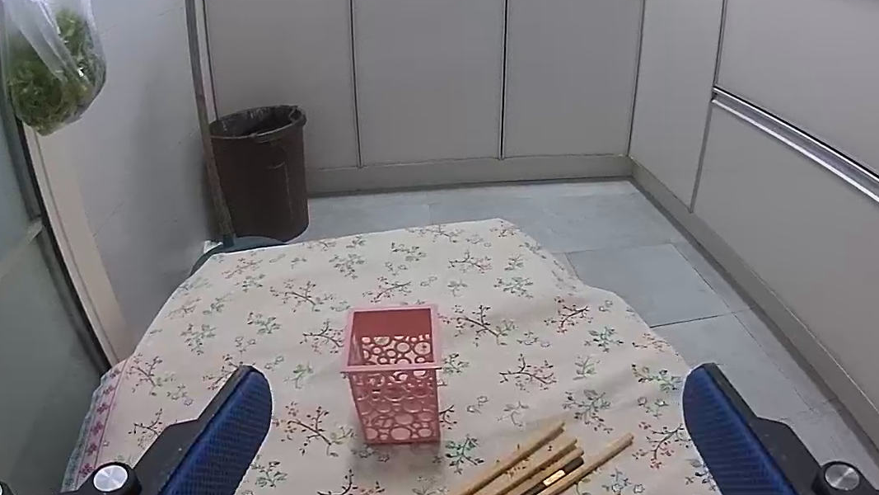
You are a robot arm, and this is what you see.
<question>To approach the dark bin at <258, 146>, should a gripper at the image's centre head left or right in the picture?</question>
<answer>left</answer>
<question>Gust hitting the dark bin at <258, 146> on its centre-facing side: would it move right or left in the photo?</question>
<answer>left</answer>
